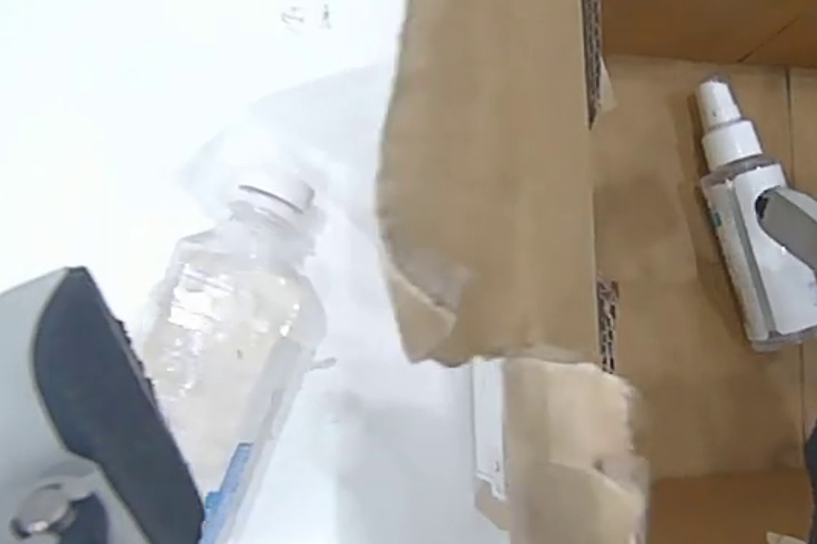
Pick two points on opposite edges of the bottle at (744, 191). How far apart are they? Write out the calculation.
Real span ≈ 14.0 cm
Endpoints: (709, 80), (793, 341)
Span in pixels = √((793 − 709)² + (341 − 80)²) = 274 px
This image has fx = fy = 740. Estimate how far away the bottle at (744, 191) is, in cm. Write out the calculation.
Distance from the camera = focal length × real span / span in pixels = 740 × 14.0 / 274 = 37.8 cm
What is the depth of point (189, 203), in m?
0.332
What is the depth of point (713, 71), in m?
0.398
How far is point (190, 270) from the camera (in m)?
0.295
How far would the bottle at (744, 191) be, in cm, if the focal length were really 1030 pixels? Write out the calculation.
Distance from the camera = focal length × real span / span in pixels = 1030 × 14.0 / 274 = 52.6 cm
